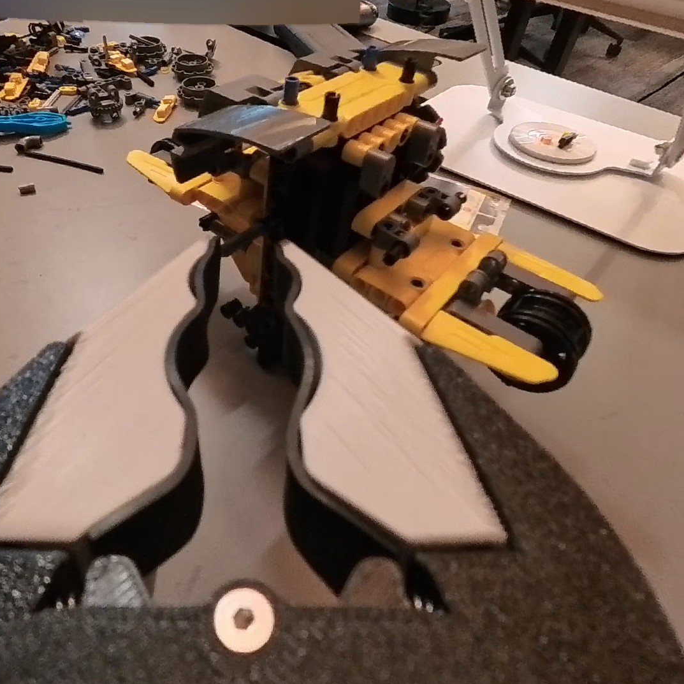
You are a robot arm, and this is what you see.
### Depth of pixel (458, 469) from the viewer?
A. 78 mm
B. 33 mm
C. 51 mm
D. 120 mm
A

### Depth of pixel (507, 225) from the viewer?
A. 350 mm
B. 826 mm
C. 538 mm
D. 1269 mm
A

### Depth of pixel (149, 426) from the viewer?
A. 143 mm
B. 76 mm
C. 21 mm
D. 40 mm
B

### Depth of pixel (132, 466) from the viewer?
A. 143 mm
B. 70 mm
B

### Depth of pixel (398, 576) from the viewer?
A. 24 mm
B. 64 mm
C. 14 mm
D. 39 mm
B

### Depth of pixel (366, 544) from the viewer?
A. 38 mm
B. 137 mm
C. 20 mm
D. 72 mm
D

